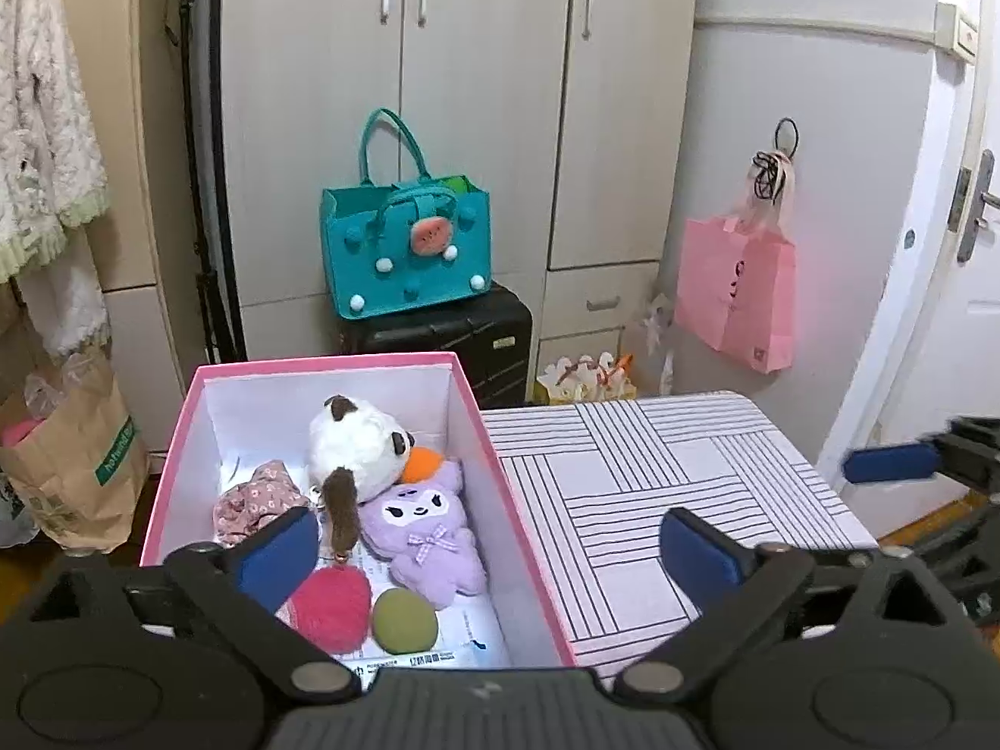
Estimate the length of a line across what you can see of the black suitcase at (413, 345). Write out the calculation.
Real size ≈ 35.1 cm
Opposite edges: (341, 345), (529, 345)
Size in the image = 529 - 341 = 188 px
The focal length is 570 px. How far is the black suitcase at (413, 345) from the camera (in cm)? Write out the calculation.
Distance from the camera = focal length · real size / size in the image = 570 · 35.1 / 188 = 106.4 cm
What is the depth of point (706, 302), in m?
1.140
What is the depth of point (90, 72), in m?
0.752
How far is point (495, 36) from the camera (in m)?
0.940
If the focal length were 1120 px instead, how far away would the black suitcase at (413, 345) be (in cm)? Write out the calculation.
Distance from the camera = focal length · real size / size in the image = 1120 · 35.1 / 188 = 209.1 cm
